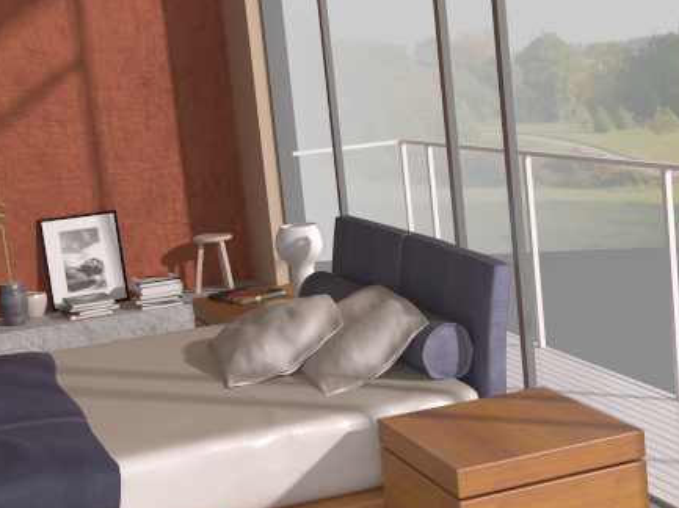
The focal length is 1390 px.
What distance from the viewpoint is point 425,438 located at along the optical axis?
3.92 m

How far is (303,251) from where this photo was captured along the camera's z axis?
6.19 m

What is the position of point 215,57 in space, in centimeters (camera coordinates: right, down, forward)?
(-76, -122, 874)

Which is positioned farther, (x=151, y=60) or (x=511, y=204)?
(x=151, y=60)

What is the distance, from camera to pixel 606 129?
2445cm

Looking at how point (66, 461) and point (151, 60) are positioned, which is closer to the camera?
point (66, 461)

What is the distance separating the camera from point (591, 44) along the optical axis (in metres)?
24.3

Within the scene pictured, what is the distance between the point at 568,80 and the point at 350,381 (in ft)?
67.8

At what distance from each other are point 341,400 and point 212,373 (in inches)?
29.4

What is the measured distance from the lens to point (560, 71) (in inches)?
967

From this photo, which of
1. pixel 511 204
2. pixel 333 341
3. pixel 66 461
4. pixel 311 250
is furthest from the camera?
pixel 311 250

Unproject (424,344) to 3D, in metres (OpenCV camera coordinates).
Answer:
(0.28, 0.29, 4.53)

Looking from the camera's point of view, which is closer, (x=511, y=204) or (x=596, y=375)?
(x=511, y=204)

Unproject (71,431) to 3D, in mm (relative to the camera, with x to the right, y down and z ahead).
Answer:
(-820, 548, 4367)

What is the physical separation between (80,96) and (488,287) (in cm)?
464

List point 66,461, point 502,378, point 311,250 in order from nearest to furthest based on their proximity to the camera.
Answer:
point 66,461
point 502,378
point 311,250

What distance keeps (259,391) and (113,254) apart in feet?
13.5

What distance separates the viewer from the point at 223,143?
28.9 feet

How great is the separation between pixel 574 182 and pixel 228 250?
54.8 feet

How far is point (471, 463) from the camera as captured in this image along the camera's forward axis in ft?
11.9

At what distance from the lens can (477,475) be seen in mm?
3610

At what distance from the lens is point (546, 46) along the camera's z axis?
80.6 feet

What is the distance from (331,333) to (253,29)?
12.3 ft
